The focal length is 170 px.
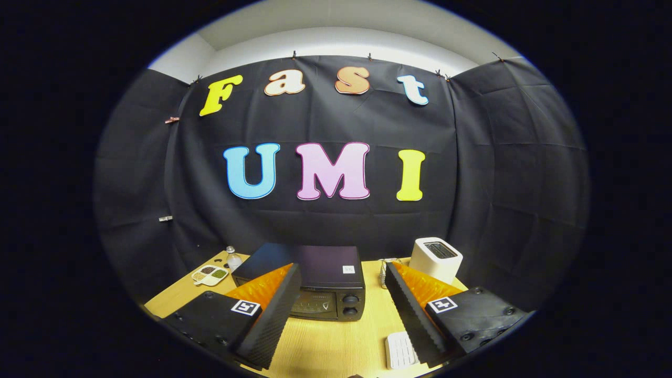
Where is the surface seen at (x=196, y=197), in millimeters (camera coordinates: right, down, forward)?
(-804, 10, 705)

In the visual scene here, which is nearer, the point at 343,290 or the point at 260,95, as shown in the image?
the point at 343,290

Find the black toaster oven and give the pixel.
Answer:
[315,286]

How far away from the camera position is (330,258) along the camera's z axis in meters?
0.437

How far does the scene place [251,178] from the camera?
780 millimetres

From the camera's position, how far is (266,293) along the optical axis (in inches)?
3.47

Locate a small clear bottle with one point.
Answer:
(232, 258)

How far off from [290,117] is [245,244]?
799mm

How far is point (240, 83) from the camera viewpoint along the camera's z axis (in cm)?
68.8

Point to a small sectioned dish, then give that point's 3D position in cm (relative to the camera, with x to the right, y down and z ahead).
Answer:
(209, 275), at (-53.4, 37.0, 46.6)

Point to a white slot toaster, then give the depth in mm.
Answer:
[436,258], 424 mm

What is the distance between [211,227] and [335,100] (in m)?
1.044

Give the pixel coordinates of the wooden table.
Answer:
(325, 344)

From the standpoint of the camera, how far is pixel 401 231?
87.0 cm

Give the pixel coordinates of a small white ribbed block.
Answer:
(400, 349)

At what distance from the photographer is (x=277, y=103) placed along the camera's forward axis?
74.5 centimetres

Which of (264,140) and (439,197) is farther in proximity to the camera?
(439,197)

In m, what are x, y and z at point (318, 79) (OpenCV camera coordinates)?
(-0.125, -0.758, 0.748)

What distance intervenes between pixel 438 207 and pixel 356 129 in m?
0.677

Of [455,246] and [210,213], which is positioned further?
[455,246]

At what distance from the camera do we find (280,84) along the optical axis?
726 millimetres

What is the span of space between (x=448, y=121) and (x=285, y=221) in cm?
120.7

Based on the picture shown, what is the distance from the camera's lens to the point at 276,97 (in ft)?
2.426
